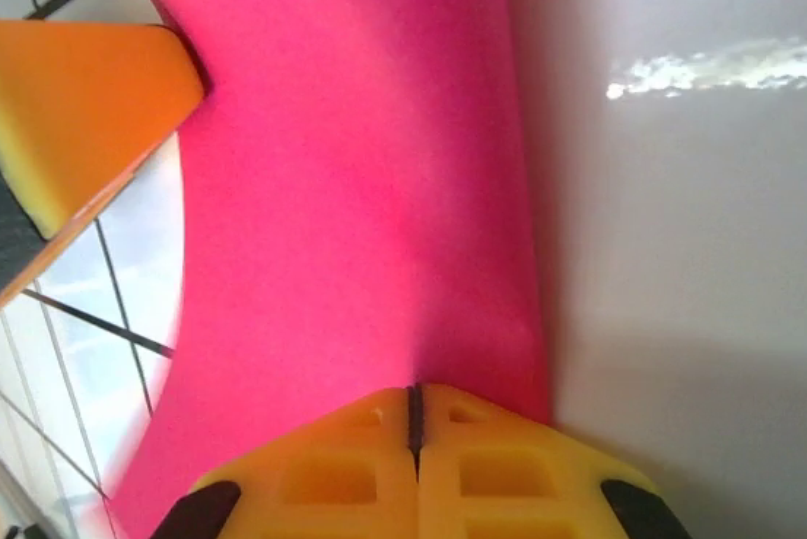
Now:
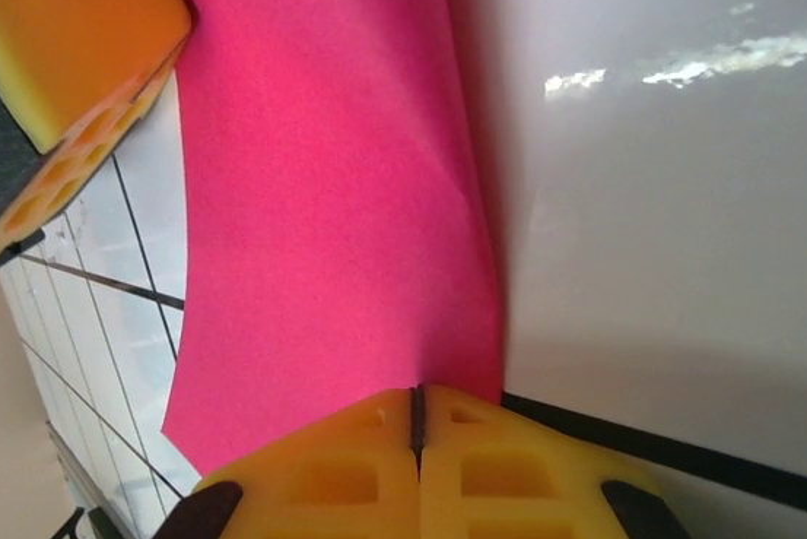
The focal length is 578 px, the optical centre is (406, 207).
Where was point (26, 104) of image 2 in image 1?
[38, 192]
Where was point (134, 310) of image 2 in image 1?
[100, 343]
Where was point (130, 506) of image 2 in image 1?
[73, 524]
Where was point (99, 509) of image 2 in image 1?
[36, 527]
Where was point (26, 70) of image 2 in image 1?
[40, 158]
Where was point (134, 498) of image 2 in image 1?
[81, 522]
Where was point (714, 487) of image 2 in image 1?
out of view
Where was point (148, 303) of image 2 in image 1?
[117, 339]
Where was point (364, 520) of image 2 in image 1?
on the gripper
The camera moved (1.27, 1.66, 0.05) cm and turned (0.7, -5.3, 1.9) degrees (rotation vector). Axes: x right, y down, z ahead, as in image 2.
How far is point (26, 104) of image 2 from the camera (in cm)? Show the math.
Match in image 1: (38, 192)
Lens distortion: small
Without the rotation = (38, 192) rotated by (-0.7, 5.3, -1.9) degrees = (109, 210)
Shift in y = 210 - 104 = 106 px
Pixels from centre = 210 - 207 = 3 px
Depth = (focal length * move down - pixels from centre * move ahead) / shift = (578 * 1.66 - 3 * 0.05) / 106 = (959.48 - 0.15) / 106 = 959.33 / 106 = 9.1 cm
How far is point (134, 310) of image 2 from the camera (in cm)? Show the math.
Match in image 1: (100, 343)
Lens distortion: small
Without the rotation = (100, 343) rotated by (-0.7, 5.3, -1.9) degrees = (169, 353)
Shift in y = 353 - 310 = 43 px
Pixels from centre = 353 - 207 = 146 px
Depth = (focal length * move down - pixels from centre * move ahead) / shift = (578 * 1.66 - 146 * 0.05) / 43 = (959.48 - 7.3) / 43 = 952.18 / 43 = 22.1 cm
